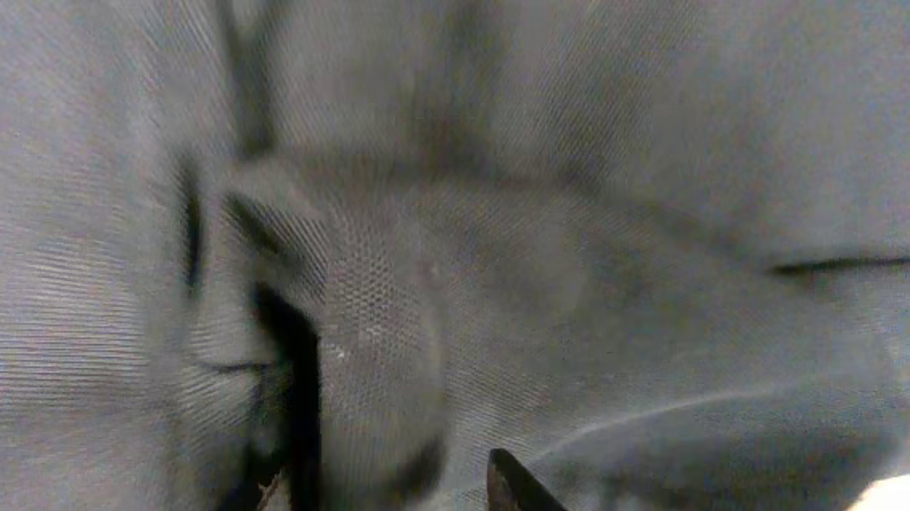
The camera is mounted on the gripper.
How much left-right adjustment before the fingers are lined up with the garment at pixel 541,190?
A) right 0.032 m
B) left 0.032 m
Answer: A
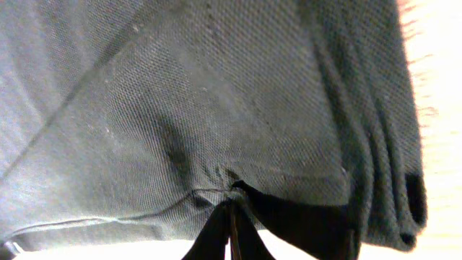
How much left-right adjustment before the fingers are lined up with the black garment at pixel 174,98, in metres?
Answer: Left 0.018 m.
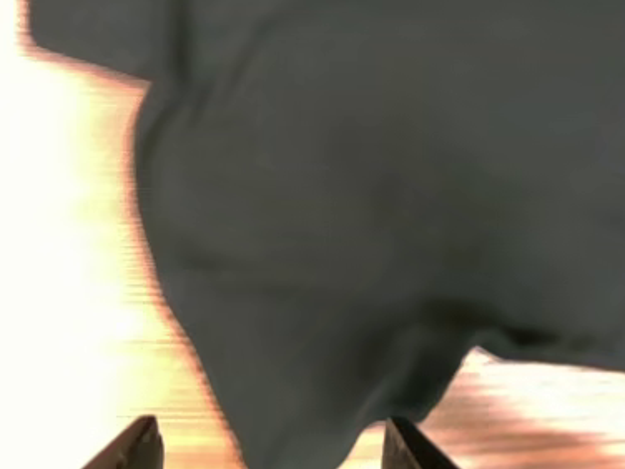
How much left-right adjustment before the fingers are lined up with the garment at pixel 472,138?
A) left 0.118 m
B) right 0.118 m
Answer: B
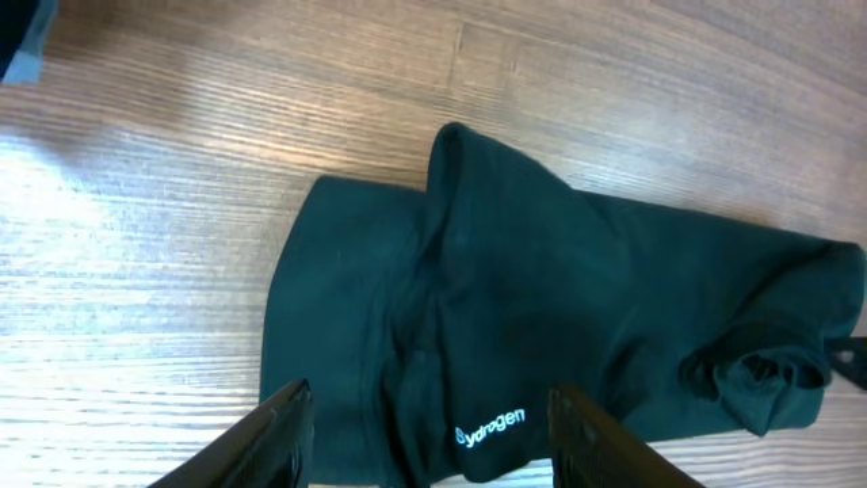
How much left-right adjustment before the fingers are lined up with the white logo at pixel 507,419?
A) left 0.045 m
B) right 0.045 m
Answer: B
